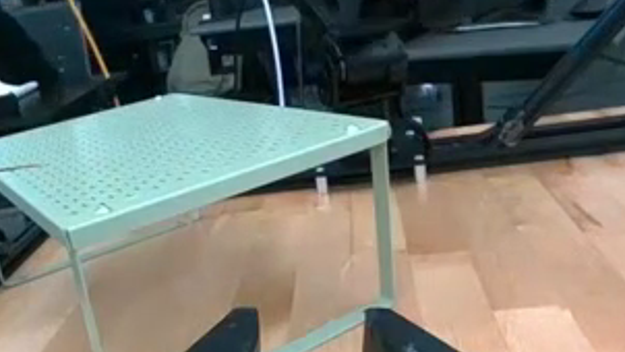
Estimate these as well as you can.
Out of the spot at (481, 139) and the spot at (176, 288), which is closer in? spot at (176, 288)
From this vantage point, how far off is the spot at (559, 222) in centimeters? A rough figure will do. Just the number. 59
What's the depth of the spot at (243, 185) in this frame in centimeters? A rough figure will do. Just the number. 38
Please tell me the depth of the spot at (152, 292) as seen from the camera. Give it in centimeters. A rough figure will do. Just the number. 56
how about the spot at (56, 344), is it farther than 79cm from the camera No
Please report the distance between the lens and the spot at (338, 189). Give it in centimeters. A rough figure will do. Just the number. 75
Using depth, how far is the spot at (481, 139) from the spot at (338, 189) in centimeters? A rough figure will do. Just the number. 16
